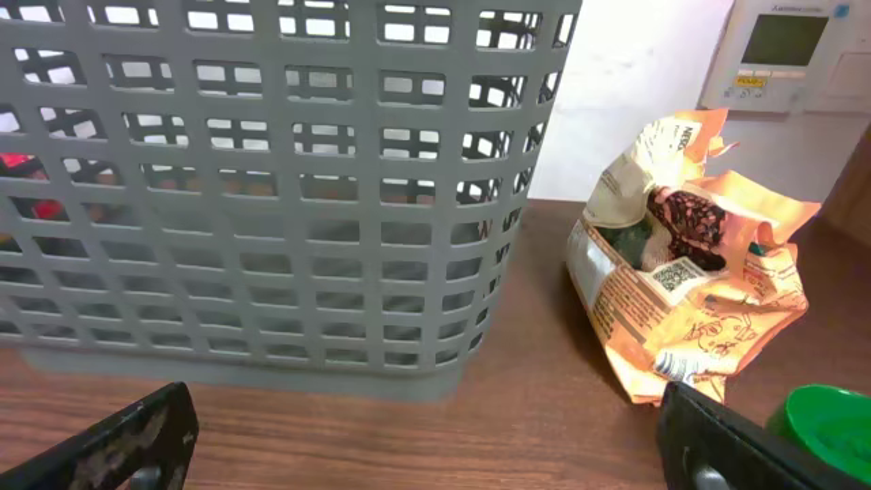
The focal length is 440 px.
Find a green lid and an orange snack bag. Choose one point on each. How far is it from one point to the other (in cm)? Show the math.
Green lid: pixel (821, 419), depth ≈ 21.0 cm
Orange snack bag: pixel (682, 253), depth ≈ 29.8 cm
Difference across the image ≈ 7.9 cm
Depth difference = 29.8 - 21.0 = 8.8 cm
Distance = √(difference across the image² + depth difference²) = √(7.9² + 8.8²) = 11.8 cm
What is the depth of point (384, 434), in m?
0.279
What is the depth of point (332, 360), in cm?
27.3
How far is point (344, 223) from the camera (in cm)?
21.8
